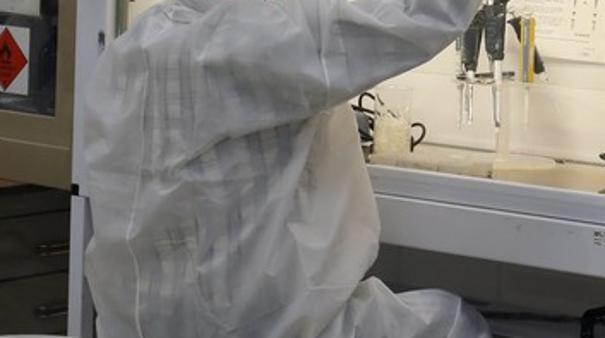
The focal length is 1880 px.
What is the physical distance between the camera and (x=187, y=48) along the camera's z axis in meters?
2.79

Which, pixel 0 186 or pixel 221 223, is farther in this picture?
pixel 0 186

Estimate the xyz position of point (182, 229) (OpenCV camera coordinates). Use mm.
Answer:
(-180, 90, 2828)

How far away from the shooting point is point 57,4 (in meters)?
3.86

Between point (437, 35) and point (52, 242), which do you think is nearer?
point (437, 35)

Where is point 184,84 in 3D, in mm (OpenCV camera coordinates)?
(-176, -125, 2798)

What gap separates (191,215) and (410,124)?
0.64 metres

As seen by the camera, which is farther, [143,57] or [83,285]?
[83,285]

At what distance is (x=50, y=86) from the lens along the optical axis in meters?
3.87

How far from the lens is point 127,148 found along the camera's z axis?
9.42 ft

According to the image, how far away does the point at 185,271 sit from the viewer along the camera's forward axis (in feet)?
9.30

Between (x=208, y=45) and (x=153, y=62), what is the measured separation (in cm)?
10

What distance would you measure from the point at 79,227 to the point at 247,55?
0.84 m

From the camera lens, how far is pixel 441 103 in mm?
3313

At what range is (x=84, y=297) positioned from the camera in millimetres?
3476

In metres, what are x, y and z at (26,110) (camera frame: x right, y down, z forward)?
(-0.57, -0.12, 3.90)

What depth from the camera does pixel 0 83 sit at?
12.9 feet

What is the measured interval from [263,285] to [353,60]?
1.18 feet

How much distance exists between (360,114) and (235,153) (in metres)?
0.58

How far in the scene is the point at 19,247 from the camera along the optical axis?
13.2 feet

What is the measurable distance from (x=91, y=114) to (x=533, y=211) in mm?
705
